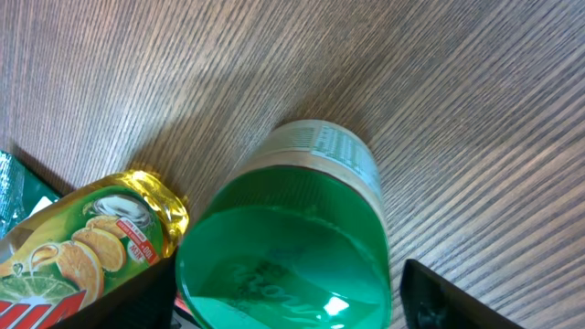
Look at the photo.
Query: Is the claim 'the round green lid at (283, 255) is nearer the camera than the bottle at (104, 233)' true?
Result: Yes.
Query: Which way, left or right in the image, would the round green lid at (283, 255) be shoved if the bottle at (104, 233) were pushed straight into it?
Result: Right.
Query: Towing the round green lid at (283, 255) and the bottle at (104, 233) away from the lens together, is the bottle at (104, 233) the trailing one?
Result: No.
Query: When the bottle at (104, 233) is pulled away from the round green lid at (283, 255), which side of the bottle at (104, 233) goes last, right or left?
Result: Right.
